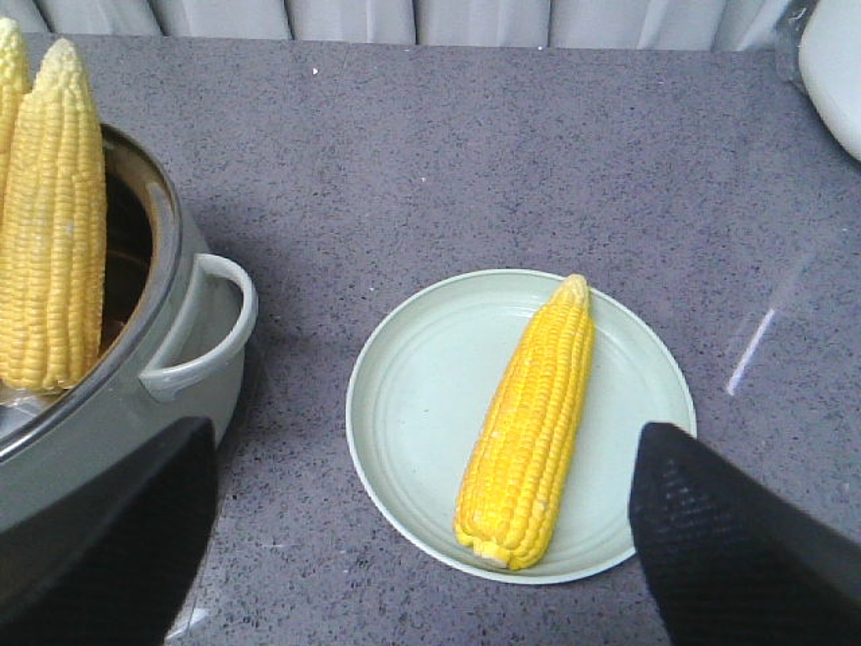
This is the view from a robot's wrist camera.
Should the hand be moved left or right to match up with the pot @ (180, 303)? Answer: left
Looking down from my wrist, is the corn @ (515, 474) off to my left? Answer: no
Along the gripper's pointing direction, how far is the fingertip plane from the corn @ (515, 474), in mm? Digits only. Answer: 178
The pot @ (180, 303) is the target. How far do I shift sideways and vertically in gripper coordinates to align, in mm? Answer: 115 left, 40 down
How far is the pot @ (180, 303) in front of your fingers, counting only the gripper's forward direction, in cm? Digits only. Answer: 18.5
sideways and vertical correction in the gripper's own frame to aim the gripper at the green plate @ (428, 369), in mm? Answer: 3 left, 119 down
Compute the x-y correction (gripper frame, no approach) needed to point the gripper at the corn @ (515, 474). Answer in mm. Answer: 41 right, 130 down
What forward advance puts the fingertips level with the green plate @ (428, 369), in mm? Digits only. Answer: 271
